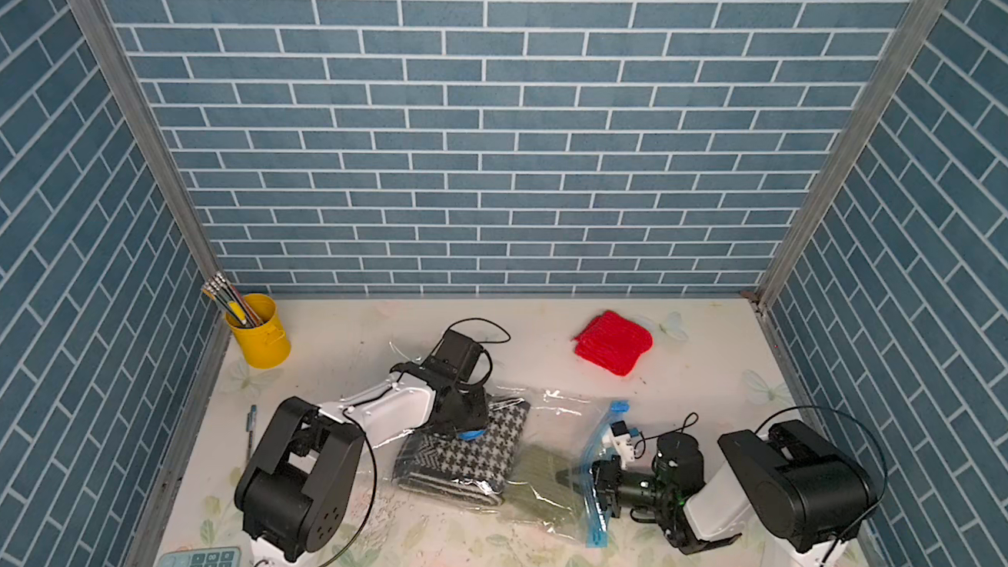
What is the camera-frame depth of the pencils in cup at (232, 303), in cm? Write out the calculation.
Edges: (210, 281), (255, 325)
True span: about 10.9 cm
Apparent span = sqrt((255 - 210)^2 + (325 - 281)^2) = 63 px
Focal length: about 570 px
Depth = focal length * true span / apparent span = 570 * 10.9 / 63 = 98.6 cm
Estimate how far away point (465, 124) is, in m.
0.96
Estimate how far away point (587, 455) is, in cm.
89.7
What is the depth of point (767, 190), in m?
1.07
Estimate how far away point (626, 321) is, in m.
1.17
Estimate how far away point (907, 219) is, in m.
0.87
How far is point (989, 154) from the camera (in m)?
0.73
